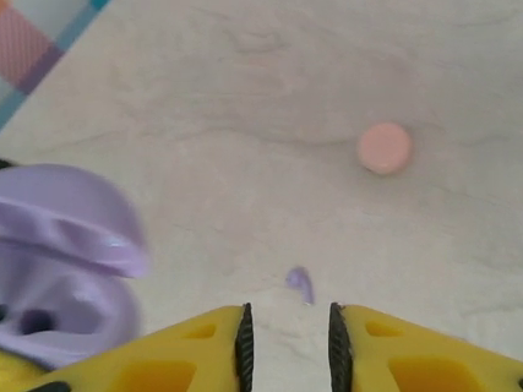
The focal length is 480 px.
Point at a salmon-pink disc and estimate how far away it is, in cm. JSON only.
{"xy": [387, 143], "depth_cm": 43.8}
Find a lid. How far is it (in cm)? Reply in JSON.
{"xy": [63, 208], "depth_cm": 10.3}
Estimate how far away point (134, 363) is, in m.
0.068
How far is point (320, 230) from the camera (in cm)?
43.7
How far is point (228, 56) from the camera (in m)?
0.579
